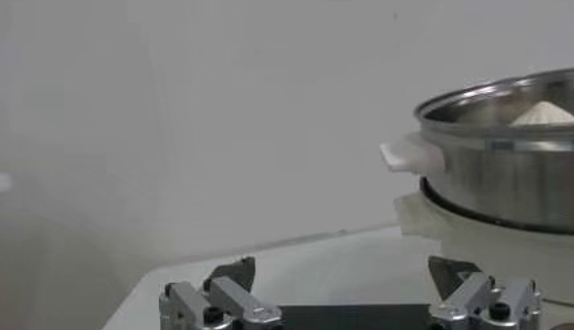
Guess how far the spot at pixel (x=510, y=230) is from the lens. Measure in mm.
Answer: roughly 277 millimeters
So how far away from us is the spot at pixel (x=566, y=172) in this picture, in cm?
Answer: roughly 24.5 centimeters
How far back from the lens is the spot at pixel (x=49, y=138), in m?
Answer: roughly 0.689 meters
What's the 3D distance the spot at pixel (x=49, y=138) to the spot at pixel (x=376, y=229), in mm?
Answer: roughly 527 millimeters
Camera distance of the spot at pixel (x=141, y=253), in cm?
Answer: roughly 72.9 centimeters
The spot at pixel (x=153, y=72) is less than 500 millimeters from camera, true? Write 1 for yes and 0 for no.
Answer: 0
